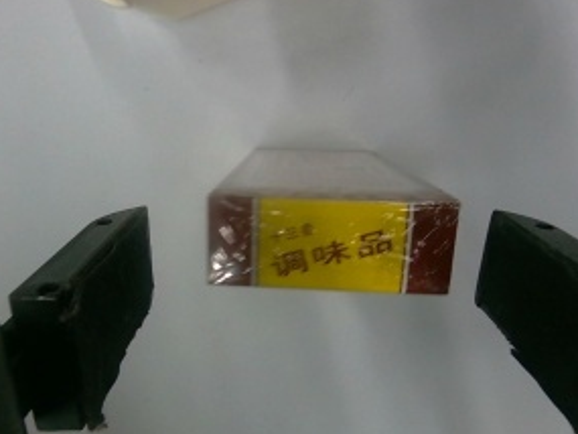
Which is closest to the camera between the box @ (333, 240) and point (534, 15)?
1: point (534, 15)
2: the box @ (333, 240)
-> 2
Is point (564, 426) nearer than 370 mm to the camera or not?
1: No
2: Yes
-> 2
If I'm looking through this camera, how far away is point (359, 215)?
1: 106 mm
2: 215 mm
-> 1
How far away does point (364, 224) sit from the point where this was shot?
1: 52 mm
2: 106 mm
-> 2
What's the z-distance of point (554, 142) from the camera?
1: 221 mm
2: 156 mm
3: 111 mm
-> 1
